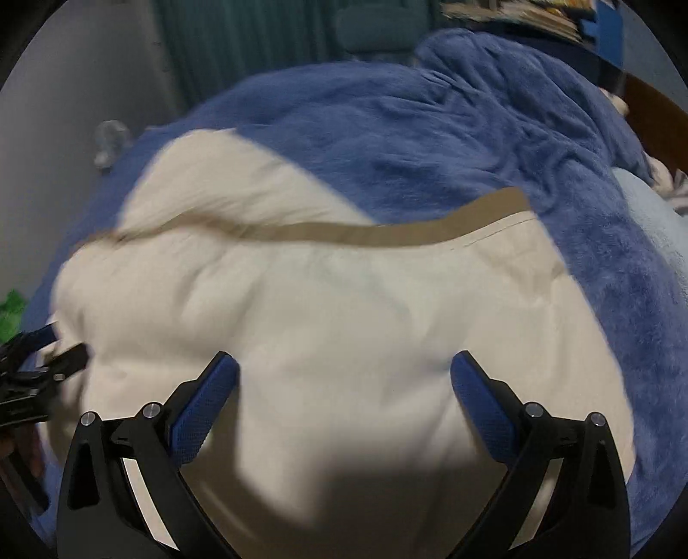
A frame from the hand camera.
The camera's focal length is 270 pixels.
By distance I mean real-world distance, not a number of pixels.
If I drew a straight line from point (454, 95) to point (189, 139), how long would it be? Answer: 50.3 cm
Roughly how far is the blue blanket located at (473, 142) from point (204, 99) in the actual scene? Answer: 218.7 cm
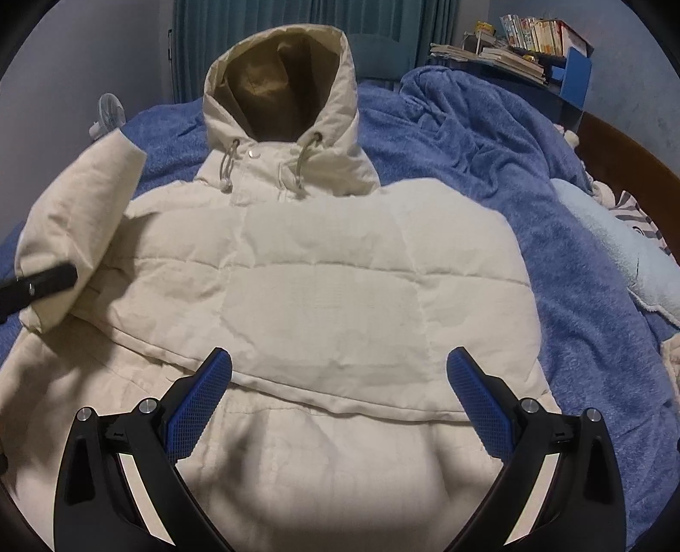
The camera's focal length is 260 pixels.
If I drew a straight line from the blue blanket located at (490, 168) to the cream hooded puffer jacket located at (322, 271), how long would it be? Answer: 45.6 cm
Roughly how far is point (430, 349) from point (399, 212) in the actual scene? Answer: 12.8 cm
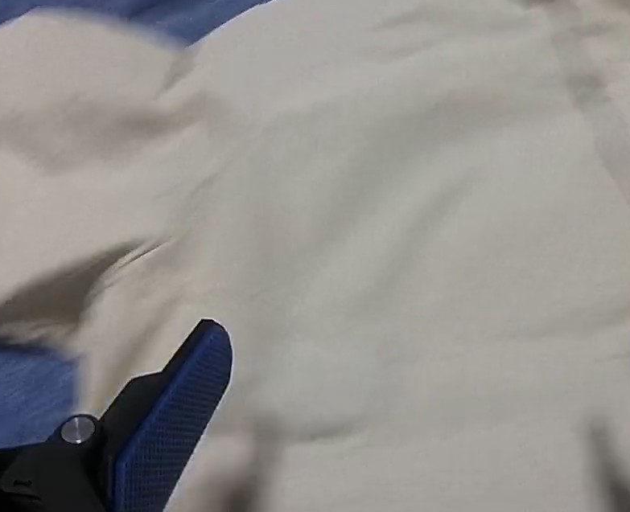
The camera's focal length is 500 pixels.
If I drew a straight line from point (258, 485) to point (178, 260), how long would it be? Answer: 8.3 cm
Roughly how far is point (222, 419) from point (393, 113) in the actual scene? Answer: 15.2 cm
